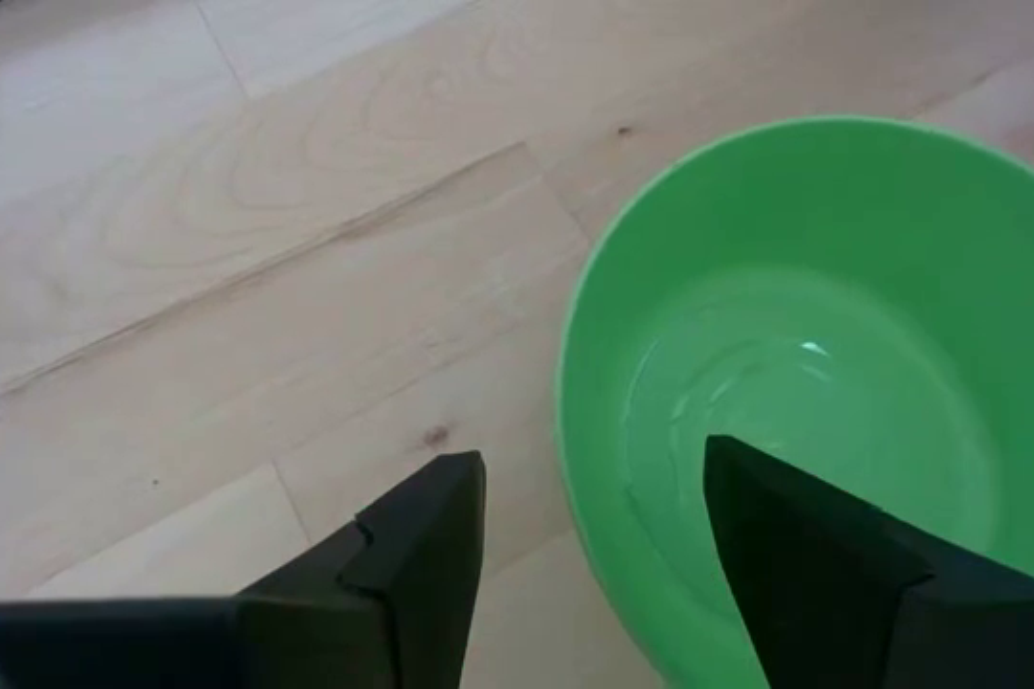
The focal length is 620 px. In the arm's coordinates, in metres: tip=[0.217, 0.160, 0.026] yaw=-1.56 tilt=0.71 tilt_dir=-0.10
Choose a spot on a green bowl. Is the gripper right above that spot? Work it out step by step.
Green bowl: pixel (856, 297)
Going straight down, the gripper lands at: (559, 489)
Offset right in the picture ≈ 0.079 m
Offset up in the picture ≈ 0.050 m
Picture right, in the arm's axes = (cos(yaw), sin(yaw)) = (cos(-1.56), sin(-1.56)) = (0.011, -1.000)
Picture up, in the arm's axes = (-sin(yaw), cos(yaw)) = (1.000, 0.011)
Move = offset right · picture right + offset up · picture up = 0.079 · (0.011, -1.000) + 0.050 · (1.000, 0.011) = (0.051, -0.078) m
Target = tip + move = (0.217, 0.160) + (0.051, -0.078) = (0.268, 0.082) m
Distance to move = √(0.051² + (-0.078)²) = 0.093 m
Lined up (within 0.02 m)? 0.093 ≥ 0.02, so no
